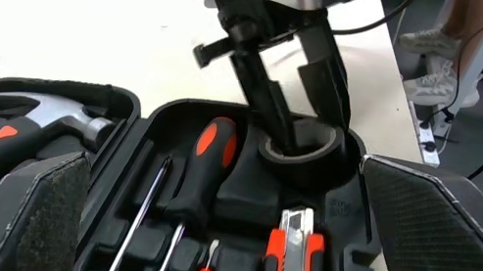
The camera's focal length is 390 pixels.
**Tell me the distance between the camera and the screwdriver handle at [214, 151]. I need it in cm. Answer in JSON.**
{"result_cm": 23.2}

**What's the screwdriver handle at [214, 151]'s width, in cm? Answer in JSON.**
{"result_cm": 2.4}

